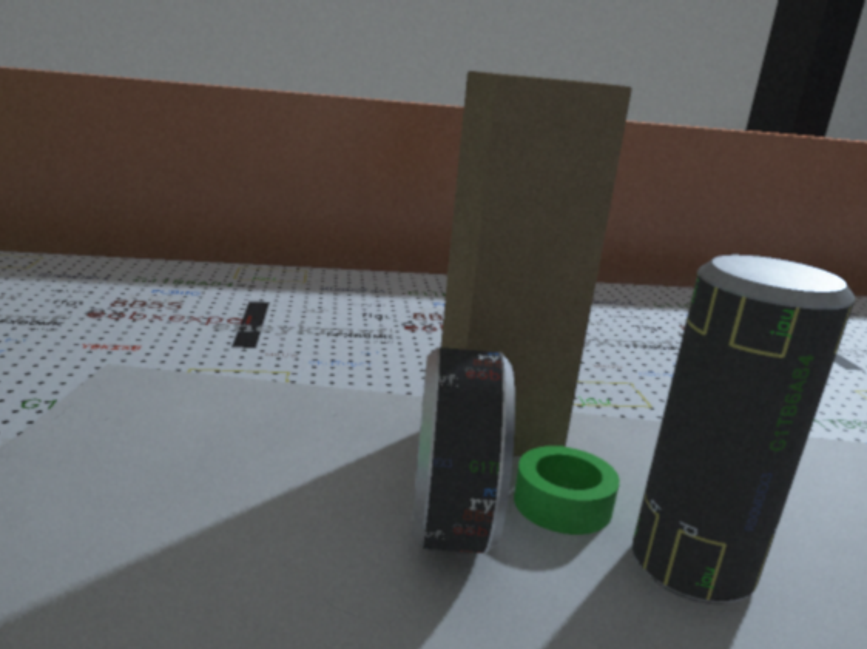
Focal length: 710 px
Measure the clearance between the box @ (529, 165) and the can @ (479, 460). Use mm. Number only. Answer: 18
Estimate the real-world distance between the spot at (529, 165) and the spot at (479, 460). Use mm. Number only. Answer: 141
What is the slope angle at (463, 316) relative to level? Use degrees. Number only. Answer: 89
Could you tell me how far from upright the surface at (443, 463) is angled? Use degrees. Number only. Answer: 23
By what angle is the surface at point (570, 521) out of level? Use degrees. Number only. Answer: 90
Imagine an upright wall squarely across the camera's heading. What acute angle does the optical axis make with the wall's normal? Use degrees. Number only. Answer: 20
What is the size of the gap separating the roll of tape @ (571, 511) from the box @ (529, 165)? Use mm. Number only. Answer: 22
